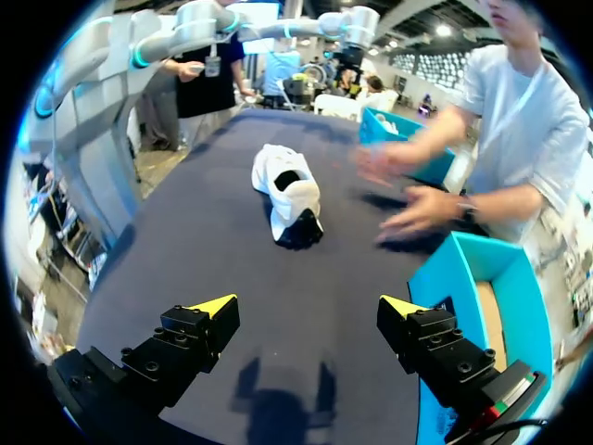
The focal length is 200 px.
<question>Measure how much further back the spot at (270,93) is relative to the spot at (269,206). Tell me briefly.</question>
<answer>The spot at (270,93) sits 237 cm further back.</answer>
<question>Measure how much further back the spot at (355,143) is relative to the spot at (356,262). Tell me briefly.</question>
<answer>The spot at (355,143) sits 39 cm further back.</answer>
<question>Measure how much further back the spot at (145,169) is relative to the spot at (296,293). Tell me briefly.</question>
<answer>The spot at (145,169) sits 151 cm further back.</answer>
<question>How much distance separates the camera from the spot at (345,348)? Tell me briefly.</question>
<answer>Estimated at 24 cm.</answer>
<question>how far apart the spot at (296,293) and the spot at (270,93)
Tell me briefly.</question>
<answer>Around 358 cm.</answer>
